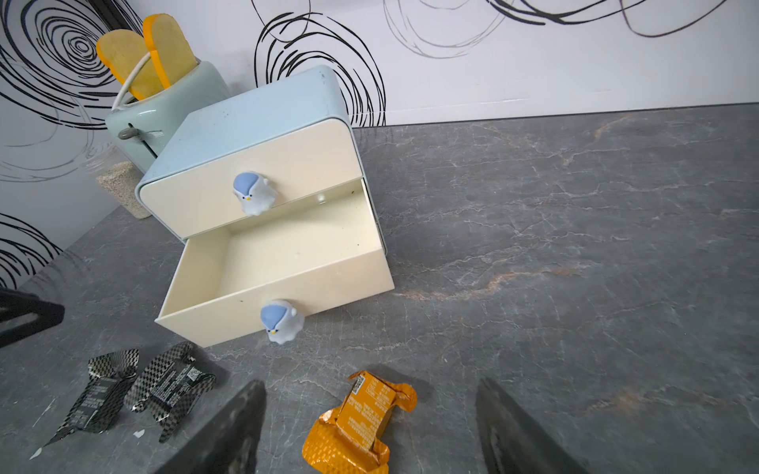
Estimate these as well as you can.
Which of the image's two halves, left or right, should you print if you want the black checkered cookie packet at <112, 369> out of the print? right
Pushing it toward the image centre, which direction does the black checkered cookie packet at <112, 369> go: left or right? right
